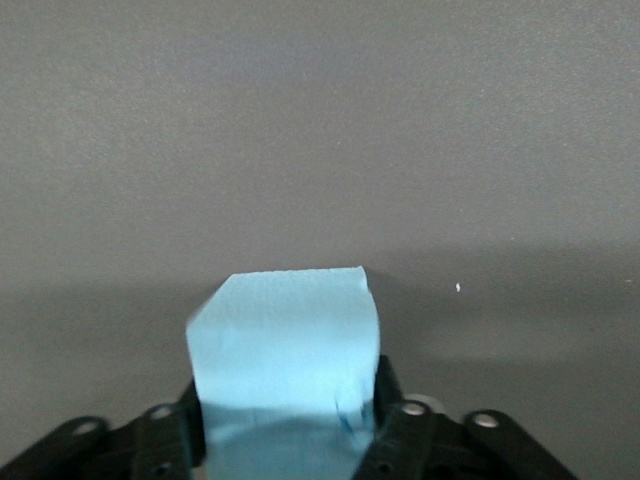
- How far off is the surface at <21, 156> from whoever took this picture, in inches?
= 6.7
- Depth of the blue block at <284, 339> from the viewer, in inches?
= 4.6
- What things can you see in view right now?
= I can see a light blue block-like object between my black gripper fingers, with a plain grey surface behind it.
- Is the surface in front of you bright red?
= No, it's grey.
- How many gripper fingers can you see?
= I can see two gripper fingers.
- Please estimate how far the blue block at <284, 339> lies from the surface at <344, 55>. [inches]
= 4.6
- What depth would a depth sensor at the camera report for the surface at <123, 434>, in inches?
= 4.4
